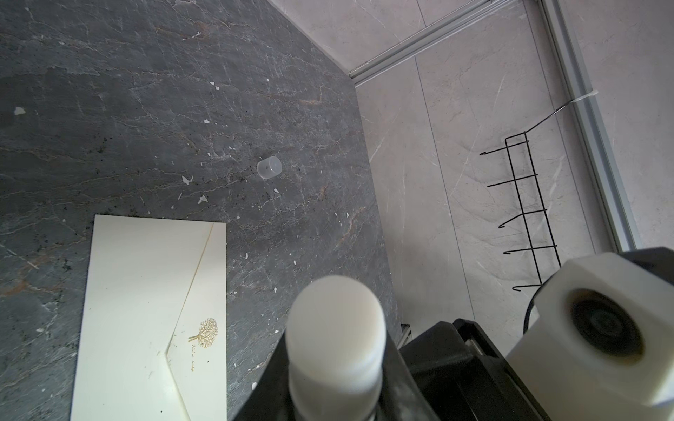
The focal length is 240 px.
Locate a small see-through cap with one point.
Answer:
(269, 167)

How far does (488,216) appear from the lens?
0.586m

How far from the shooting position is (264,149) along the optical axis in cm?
35.2

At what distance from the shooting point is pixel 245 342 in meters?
0.266

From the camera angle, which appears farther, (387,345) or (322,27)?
(322,27)

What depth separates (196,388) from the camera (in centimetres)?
21.5

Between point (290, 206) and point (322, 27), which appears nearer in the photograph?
point (290, 206)

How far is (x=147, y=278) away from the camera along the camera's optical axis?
0.665 feet

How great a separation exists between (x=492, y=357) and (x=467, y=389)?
0.022 m

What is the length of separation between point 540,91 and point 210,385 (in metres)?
0.773

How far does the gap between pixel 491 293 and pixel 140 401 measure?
67.3cm

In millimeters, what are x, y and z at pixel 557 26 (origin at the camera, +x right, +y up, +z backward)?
(474, 345, -502)

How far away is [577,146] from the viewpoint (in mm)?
502

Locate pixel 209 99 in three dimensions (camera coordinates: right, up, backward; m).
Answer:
(-0.157, 0.115, -0.291)

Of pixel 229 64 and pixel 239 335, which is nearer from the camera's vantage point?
pixel 239 335

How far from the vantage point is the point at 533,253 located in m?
0.537

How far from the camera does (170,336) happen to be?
0.681 feet

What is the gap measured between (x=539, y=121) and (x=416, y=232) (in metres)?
0.373

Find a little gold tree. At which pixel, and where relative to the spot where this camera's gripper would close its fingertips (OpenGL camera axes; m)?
[206, 332], offset (-0.128, -0.072, -0.138)
